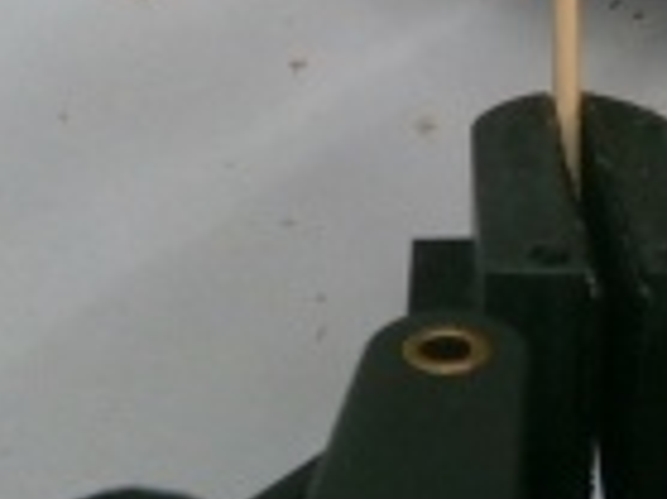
### ok so the spot at pixel (x=376, y=391) and the spot at pixel (x=256, y=175), which one is further away from the camera in this shot
[1] the spot at pixel (x=376, y=391)
[2] the spot at pixel (x=256, y=175)
[2] the spot at pixel (x=256, y=175)

### Which has the larger depth value, the spot at pixel (x=506, y=247) or the spot at pixel (x=544, y=21)?
[1] the spot at pixel (x=506, y=247)
[2] the spot at pixel (x=544, y=21)
[2] the spot at pixel (x=544, y=21)

### Depth reading at the spot at pixel (x=487, y=103)?
[1] 26.7 centimetres
[2] 42.2 centimetres
[3] 16.9 centimetres
[3] 16.9 centimetres

